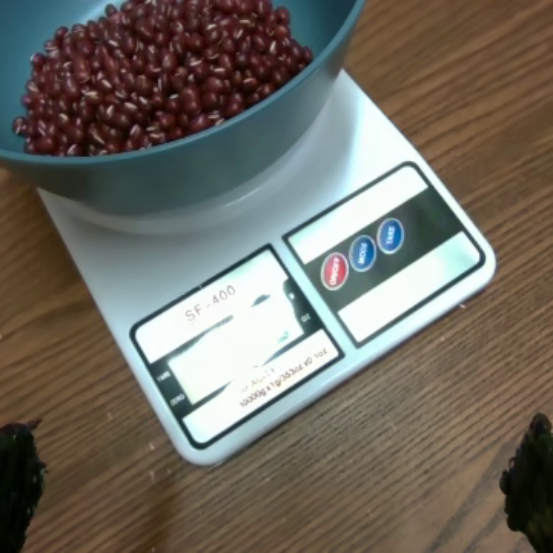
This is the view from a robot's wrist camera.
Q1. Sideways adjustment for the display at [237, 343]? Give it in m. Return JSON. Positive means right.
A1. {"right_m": -0.018}

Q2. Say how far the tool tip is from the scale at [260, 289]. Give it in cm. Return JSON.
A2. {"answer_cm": 11.3}

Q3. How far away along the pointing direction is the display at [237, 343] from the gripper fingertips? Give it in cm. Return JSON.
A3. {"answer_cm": 9.6}

